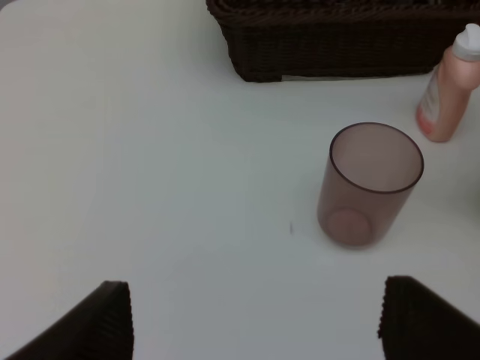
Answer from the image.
Q: Were the mauve cup moved across to the gripper's other side, would it appear left of the gripper in the image?
A. yes
B. no
A: A
Q: In the camera's image, would moving the pink bottle located at (455,78) straight to the right head it toward the mauve cup?
A. no
B. yes
A: A
Q: If this image were spun half a turn, would the gripper appear right of the pink bottle located at (455,78)?
A. no
B. yes
A: B
Q: A scan reads the image's pixels row by row starting from the top. Which does it reach first, the pink bottle located at (455,78) or the mauve cup?
A. the pink bottle
B. the mauve cup
A: A
